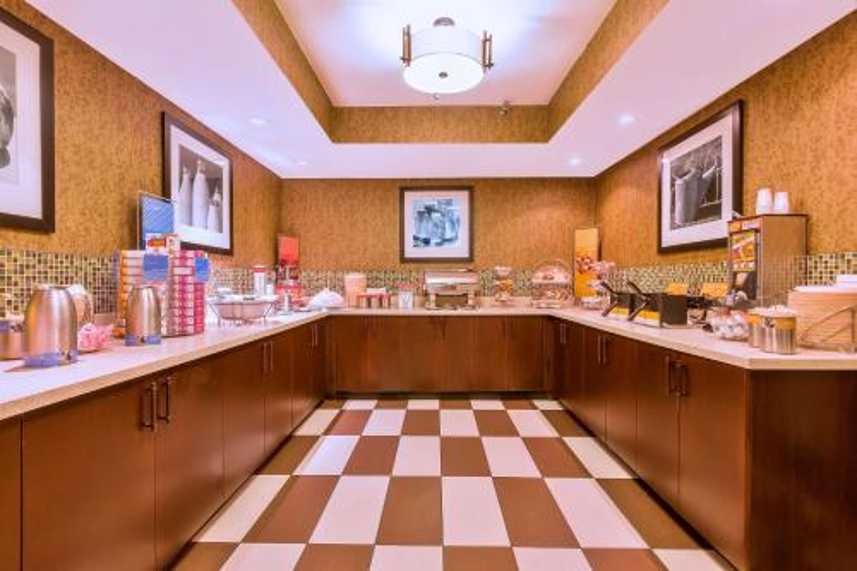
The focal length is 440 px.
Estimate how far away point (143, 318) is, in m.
1.812
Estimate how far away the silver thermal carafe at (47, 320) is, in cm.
132.8
